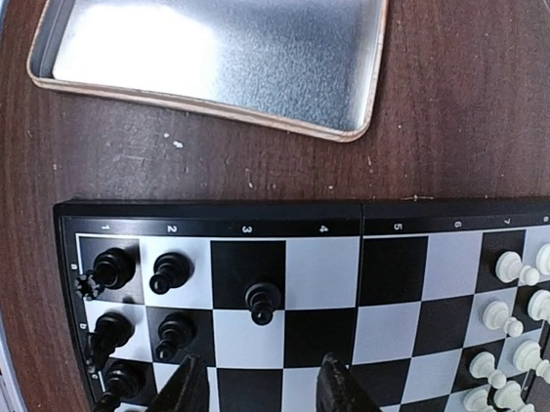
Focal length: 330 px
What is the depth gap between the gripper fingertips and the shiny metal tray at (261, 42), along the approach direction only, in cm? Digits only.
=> 9.6
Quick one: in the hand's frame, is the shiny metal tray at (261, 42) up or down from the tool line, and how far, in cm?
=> 9.3 up
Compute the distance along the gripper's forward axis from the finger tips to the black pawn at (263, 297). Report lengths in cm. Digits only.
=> 3.8
